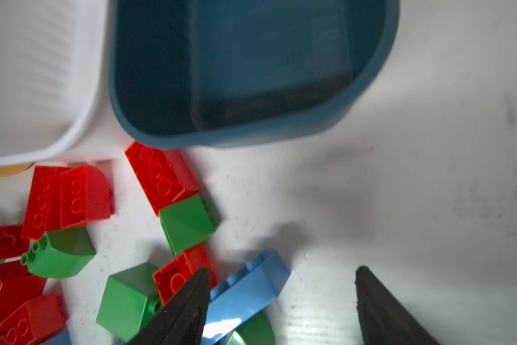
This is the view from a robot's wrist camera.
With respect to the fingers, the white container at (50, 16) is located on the left.
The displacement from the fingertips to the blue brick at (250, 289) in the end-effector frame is 0.018 meters left, 0.032 meters down and 0.015 meters forward.
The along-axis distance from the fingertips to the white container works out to 0.207 meters.
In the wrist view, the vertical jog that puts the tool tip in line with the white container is 0.118 meters up.
